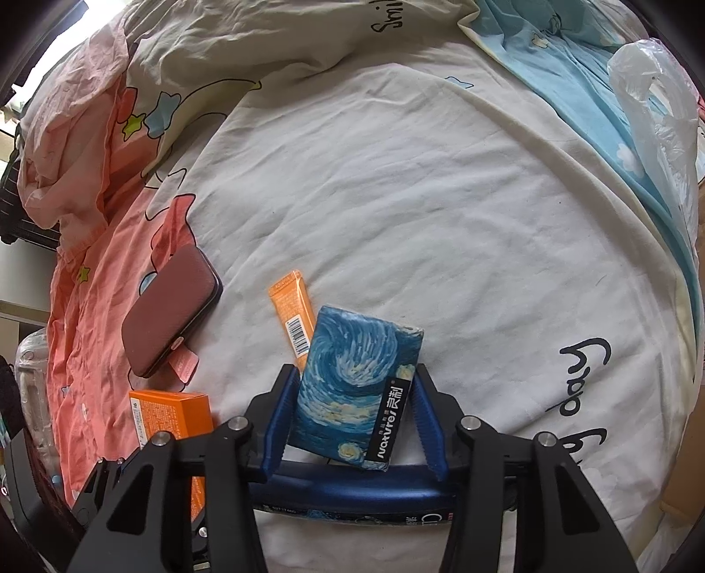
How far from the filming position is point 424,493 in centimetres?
8.4

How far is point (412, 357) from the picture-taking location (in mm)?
105

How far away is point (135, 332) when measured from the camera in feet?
0.533

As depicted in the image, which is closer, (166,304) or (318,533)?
(318,533)

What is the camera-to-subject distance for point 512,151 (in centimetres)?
12.7

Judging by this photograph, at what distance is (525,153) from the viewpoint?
4.87 inches

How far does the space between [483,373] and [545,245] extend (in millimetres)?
77

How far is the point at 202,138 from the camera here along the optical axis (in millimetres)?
217

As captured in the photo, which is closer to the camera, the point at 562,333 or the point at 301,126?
the point at 562,333

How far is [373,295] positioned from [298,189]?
8.8cm

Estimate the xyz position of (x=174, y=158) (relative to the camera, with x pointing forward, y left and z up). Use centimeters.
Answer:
(22.6, 20.2, 16.2)

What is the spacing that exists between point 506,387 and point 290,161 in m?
0.195

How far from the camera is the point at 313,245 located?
0.506 ft

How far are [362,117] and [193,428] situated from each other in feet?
0.772

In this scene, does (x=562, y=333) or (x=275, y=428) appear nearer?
(x=275, y=428)

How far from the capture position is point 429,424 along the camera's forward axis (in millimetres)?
83

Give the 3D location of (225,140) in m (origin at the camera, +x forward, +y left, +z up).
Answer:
(0.188, 0.112, 0.141)
